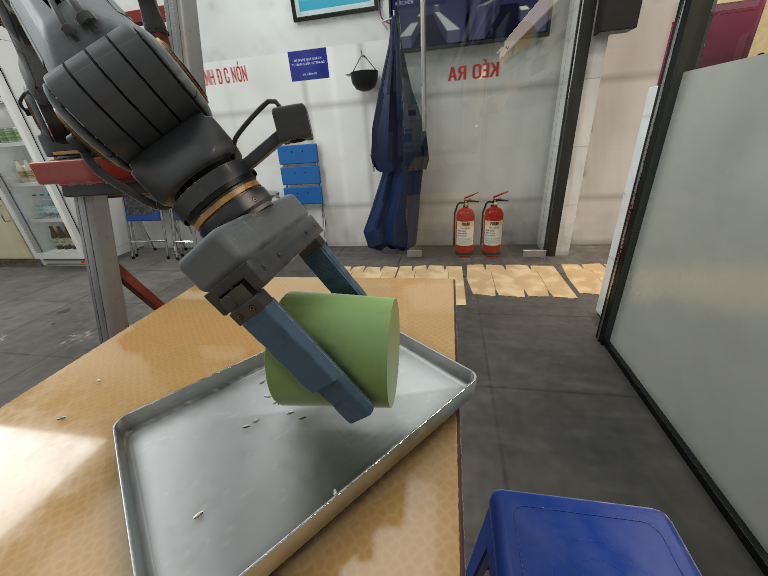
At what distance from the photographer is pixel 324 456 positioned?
309 millimetres

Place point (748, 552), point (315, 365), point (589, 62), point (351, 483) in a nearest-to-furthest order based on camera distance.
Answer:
point (315, 365), point (351, 483), point (748, 552), point (589, 62)

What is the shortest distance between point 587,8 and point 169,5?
2.283 m

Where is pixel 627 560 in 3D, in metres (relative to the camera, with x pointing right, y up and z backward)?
(0.329, -0.368, -0.444)

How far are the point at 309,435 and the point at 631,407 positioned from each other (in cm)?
137.5

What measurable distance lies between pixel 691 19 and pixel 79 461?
1766 millimetres

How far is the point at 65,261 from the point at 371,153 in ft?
10.226

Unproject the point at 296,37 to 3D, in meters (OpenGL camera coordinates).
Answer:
(-0.674, 1.929, -2.529)

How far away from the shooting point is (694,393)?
3.332ft

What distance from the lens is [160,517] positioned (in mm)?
269

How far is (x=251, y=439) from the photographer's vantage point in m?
0.333

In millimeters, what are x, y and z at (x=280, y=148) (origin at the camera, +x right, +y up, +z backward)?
(-907, 1222, -2877)

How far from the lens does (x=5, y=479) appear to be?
314 millimetres

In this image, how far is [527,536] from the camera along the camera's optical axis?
477mm

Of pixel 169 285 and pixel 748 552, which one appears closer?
pixel 748 552

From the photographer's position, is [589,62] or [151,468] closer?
[151,468]

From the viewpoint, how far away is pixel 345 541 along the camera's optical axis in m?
0.246

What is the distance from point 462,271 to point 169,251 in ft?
9.963

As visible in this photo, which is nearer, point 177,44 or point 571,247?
point 177,44

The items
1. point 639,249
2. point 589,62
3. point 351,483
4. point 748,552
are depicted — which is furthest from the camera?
point 589,62

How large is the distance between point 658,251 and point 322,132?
2.511m

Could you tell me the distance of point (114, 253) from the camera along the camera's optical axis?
1.032 meters

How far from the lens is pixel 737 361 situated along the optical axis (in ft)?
2.846
